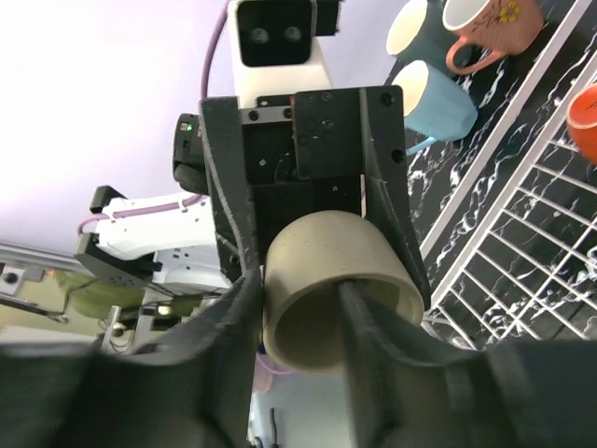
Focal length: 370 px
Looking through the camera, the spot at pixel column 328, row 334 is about 168 millimeters away.
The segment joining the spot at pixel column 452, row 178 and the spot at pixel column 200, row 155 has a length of 383 millimeters.
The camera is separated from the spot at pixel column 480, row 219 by 463 millimeters.
